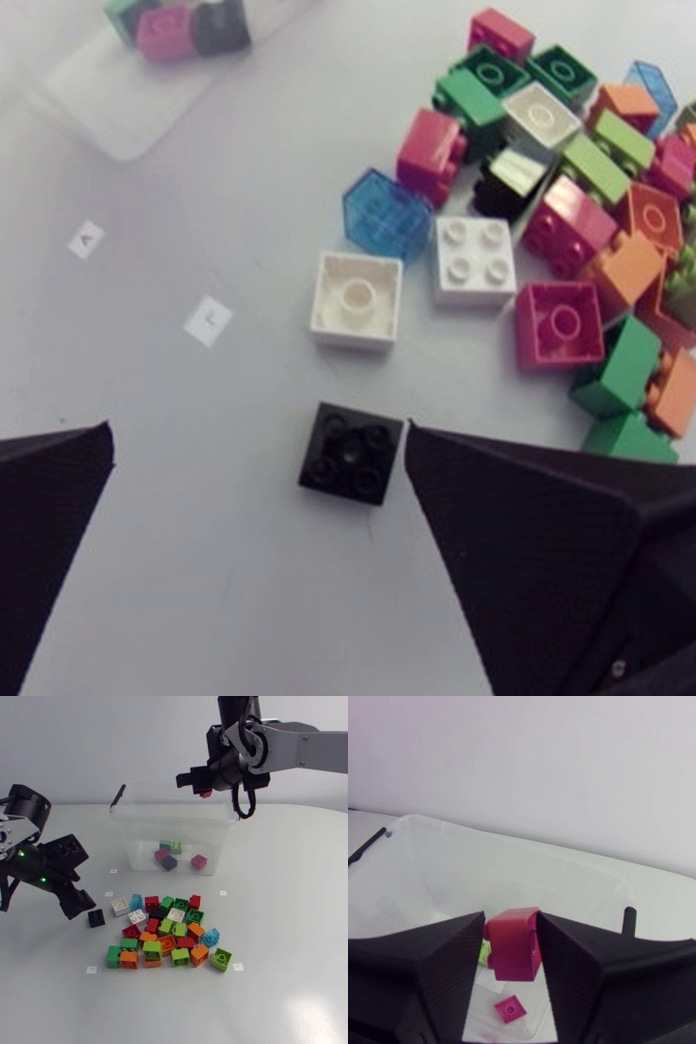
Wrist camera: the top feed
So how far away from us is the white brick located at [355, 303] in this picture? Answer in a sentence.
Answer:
The white brick located at [355, 303] sits 184 millimetres from the camera.
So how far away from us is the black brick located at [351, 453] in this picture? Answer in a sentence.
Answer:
The black brick located at [351, 453] sits 167 millimetres from the camera.
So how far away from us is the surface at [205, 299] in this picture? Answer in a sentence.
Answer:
The surface at [205, 299] sits 200 millimetres from the camera.
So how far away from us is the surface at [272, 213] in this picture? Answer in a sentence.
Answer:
The surface at [272, 213] sits 209 millimetres from the camera.
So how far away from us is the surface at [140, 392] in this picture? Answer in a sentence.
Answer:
The surface at [140, 392] sits 191 millimetres from the camera.
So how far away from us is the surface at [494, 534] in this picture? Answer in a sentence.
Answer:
The surface at [494, 534] sits 74 millimetres from the camera.
